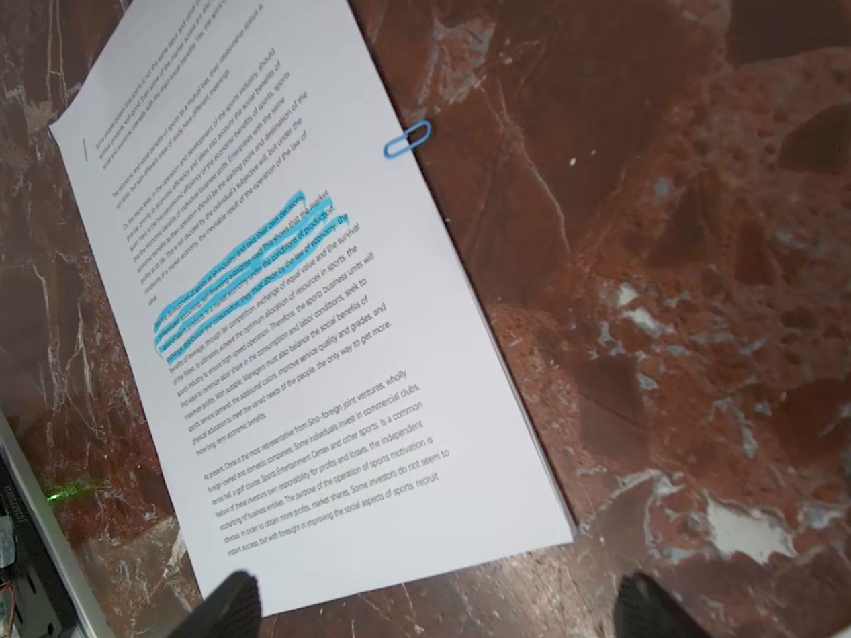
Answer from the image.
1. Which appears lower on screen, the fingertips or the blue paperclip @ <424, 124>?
the fingertips
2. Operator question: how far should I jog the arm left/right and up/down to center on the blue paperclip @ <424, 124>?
0.5 cm left, 7.8 cm up
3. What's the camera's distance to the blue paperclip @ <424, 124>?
16.5 cm
